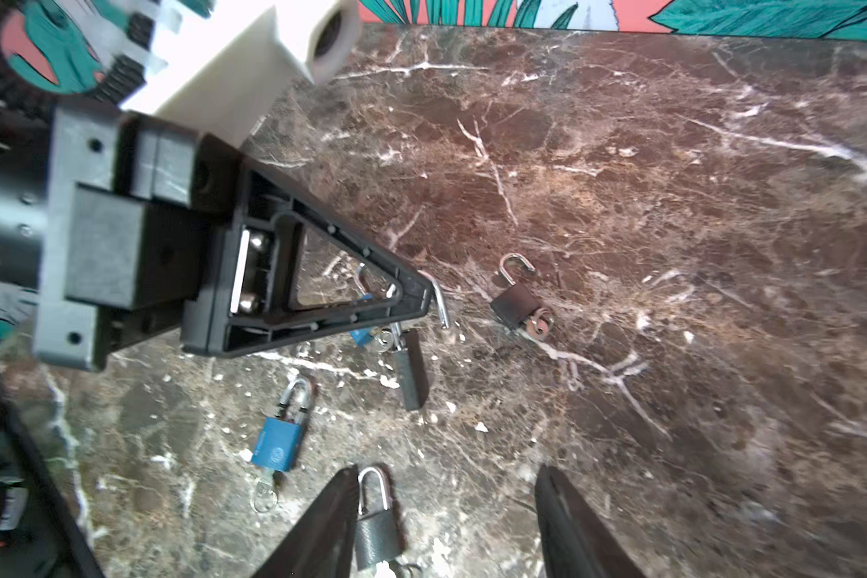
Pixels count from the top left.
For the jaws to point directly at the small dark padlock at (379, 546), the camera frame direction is down.
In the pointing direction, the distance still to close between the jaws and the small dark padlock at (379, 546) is 6.5cm.
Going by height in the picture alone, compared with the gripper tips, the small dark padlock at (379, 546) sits lower.
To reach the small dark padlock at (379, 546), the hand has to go left.
